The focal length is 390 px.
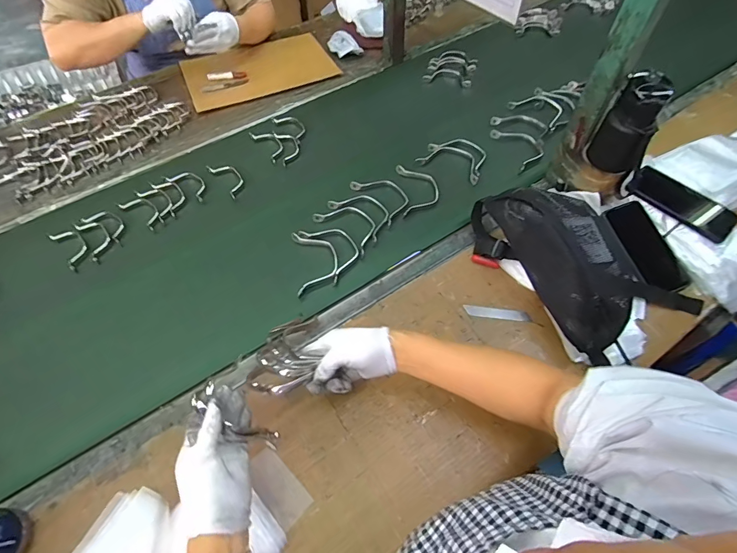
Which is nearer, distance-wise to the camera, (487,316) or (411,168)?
(487,316)

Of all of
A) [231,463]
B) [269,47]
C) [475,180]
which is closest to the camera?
[231,463]

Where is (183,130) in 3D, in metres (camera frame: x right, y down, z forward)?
(-0.416, -0.329, 0.876)

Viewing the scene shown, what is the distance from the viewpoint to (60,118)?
89.6 cm

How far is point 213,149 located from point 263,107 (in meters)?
0.182

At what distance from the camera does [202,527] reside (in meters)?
0.368

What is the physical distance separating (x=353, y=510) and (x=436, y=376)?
197 mm

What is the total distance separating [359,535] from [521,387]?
26.8 cm

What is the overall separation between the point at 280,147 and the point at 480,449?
0.680 m

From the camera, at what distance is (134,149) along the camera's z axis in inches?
33.00

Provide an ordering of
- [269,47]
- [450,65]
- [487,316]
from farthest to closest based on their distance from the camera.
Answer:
[269,47] → [450,65] → [487,316]

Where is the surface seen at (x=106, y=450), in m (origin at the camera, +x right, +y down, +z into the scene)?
(-0.352, 0.233, 0.524)

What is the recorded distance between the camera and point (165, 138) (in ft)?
2.825

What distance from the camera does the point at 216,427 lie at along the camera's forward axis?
0.428 m

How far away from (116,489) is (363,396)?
0.337 metres

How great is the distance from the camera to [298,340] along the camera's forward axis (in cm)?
60.9

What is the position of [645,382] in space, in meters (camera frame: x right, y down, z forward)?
(0.223, 0.086, 0.314)

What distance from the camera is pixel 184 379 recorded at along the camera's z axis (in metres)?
0.678

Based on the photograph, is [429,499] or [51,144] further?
[51,144]

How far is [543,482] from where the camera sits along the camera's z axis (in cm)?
31.6

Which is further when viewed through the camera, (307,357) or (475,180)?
(475,180)

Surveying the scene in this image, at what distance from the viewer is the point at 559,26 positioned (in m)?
1.021

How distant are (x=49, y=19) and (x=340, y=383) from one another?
99.7 centimetres
